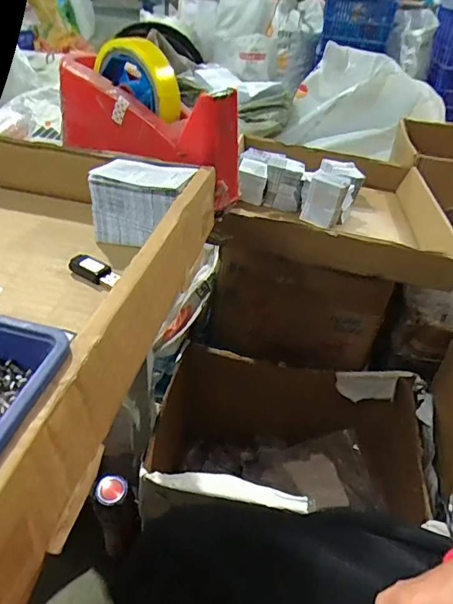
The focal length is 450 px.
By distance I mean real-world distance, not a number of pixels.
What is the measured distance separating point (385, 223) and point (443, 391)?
308 millimetres

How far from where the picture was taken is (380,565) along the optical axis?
35.3 centimetres

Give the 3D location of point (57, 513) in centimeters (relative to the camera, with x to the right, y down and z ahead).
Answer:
(-7.2, 9.1, 19.2)

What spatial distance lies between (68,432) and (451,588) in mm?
189

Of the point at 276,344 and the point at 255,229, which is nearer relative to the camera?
the point at 255,229

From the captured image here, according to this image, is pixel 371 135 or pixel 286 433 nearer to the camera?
pixel 286 433

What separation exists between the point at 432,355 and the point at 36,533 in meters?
0.747

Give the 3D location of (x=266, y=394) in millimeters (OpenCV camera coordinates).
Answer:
(76, 176, 857)

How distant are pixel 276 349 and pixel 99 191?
57.1 cm

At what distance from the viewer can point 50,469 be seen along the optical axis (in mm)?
182

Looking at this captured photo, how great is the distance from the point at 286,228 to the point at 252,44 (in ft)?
6.902

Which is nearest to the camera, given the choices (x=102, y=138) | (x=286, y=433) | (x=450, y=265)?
(x=102, y=138)

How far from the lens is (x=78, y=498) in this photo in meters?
0.208

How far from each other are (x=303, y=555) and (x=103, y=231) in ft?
1.027

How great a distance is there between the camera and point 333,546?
383 mm

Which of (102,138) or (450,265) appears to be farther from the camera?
(450,265)

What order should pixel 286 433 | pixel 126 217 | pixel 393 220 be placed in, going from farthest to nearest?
pixel 286 433 → pixel 393 220 → pixel 126 217

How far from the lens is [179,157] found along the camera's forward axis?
39.3 cm

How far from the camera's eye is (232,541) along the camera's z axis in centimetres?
39.4

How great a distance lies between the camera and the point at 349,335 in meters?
0.795

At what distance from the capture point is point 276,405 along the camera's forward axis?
87.3 centimetres

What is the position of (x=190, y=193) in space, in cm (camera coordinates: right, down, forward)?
(-2.7, -8.2, 33.7)

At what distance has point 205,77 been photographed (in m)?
1.472
